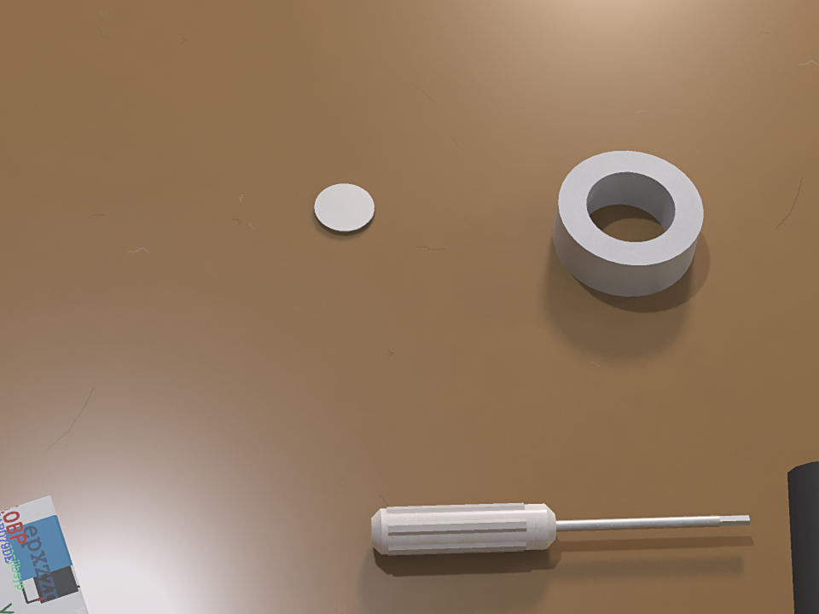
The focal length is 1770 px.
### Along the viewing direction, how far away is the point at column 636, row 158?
Around 64.7 cm.

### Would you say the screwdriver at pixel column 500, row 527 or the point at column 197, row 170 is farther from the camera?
The point at column 197, row 170.

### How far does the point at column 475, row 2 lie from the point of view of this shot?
Around 71.5 cm.

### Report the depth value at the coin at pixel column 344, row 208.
Around 65.0 cm.

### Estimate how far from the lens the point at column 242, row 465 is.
Around 58.9 cm.

